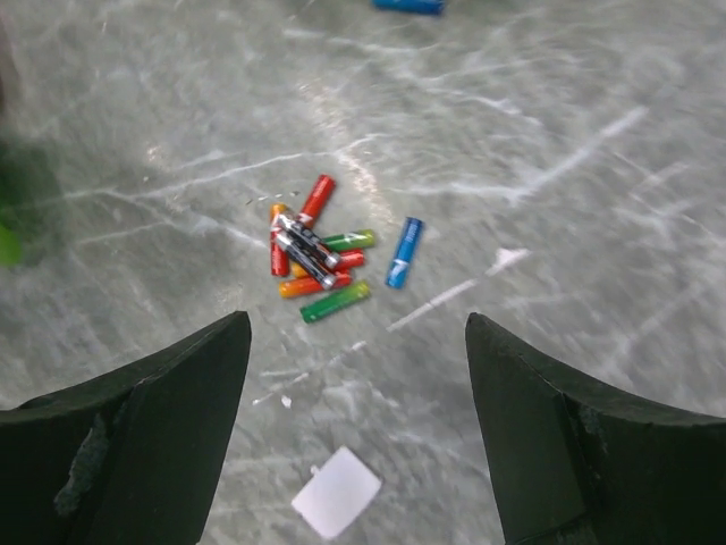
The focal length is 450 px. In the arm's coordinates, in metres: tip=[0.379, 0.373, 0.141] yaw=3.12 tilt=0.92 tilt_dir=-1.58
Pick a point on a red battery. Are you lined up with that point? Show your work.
Red battery: at (323, 187)
Going straight down, the gripper lands at: (369, 309)
Gap right in the image ≈ -0.027 m
Gap up in the image ≈ 0.072 m
Image right, in the arm's axes = (cos(yaw), sin(yaw)) = (cos(3.12), sin(3.12)) = (-1.000, 0.022)
Image up, in the arm's axes = (-sin(yaw), cos(yaw)) = (-0.022, -1.000)
Move = gap right × image right + gap up × image up = -0.027 × (-1.000, 0.022) + 0.072 × (-0.022, -1.000) = (0.025, -0.073) m
New position = tip + move = (0.379, 0.373) + (0.025, -0.073) = (0.404, 0.300) m
Distance to move = √(0.025² + (-0.073)²) = 0.077 m
Lined up (within 0.02 m)? 0.077 ≥ 0.02, so no
